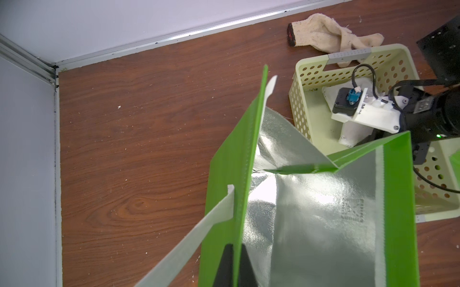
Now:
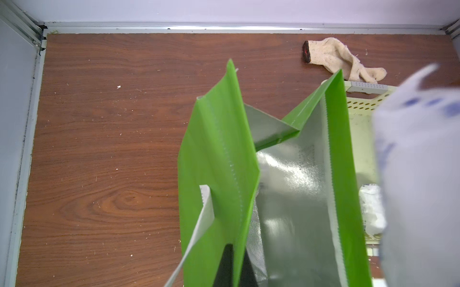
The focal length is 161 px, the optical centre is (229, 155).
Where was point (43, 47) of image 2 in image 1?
[57, 84]
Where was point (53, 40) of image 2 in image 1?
[63, 77]
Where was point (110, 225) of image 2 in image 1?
[126, 228]
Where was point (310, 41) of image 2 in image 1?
[294, 23]
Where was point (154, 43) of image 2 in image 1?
[144, 60]
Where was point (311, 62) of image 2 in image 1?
[297, 44]
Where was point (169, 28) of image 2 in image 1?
[156, 42]
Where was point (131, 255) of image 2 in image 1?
[146, 253]
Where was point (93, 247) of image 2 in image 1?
[115, 248]
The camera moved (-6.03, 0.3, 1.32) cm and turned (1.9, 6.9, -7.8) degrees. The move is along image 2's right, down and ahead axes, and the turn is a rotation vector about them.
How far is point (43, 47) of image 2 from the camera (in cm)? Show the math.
Same point in image 1: (57, 84)
Lens distortion: small, but non-square pixels can throw off triangulation
Depth ≈ 37.4 cm
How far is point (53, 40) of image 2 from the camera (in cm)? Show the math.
Same point in image 1: (63, 77)
Lens distortion: small, but non-square pixels can throw off triangulation
Depth ≈ 38.0 cm
